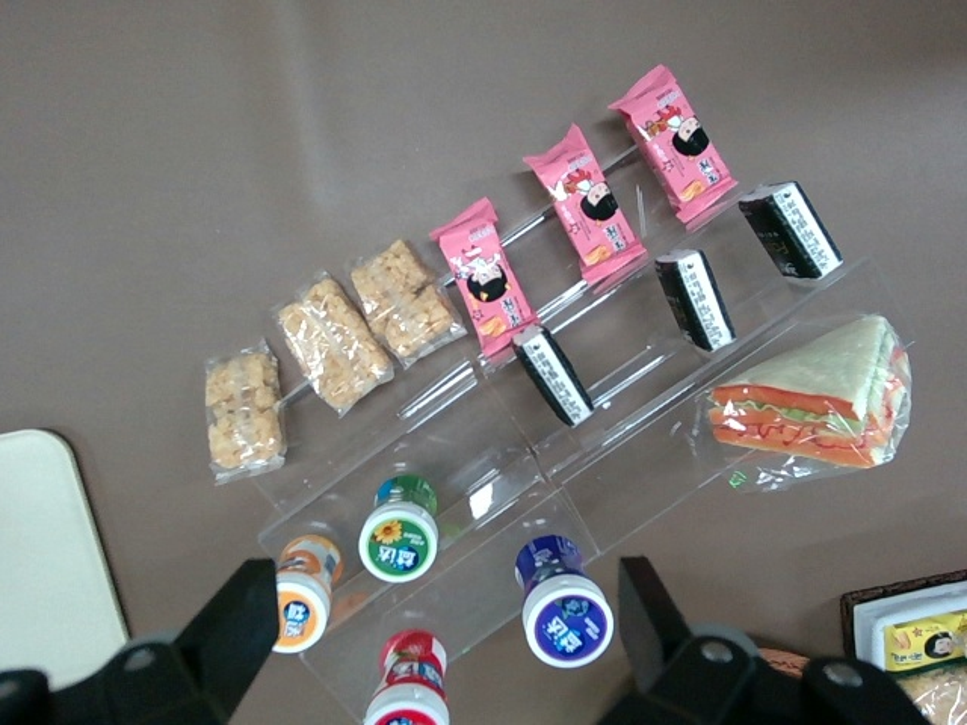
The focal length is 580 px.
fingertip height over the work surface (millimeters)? 413
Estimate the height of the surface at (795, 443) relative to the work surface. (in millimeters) 213
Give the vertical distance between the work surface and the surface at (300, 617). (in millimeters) 172
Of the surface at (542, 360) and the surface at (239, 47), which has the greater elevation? surface at (542, 360)
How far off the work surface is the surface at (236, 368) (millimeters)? 23
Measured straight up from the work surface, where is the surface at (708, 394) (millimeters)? 153
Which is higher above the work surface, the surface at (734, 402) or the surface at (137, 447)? surface at (734, 402)
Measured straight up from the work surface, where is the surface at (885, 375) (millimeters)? 238
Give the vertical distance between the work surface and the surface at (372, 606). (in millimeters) 144
